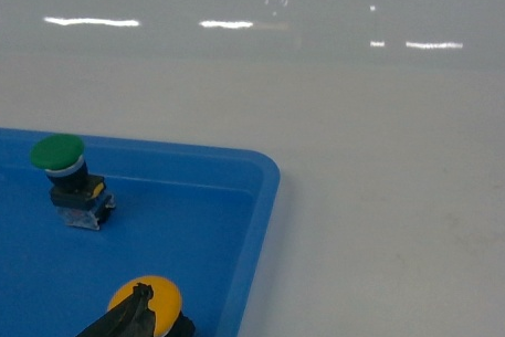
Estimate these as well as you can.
What's the spacing between the jaw tips and the green button at (60,150)? (in inches)
Answer:
11.6 in
How far away along the pointing direction is the yellow button at (166,303) from the gripper fingertips? (in inches)
Answer:
4.0 in
Where's the yellow button at (166,303) relative to the claw, left or right?
Answer:
left
Check whether the tray sits less than 7 in away from the jaw tips.
Answer:
no
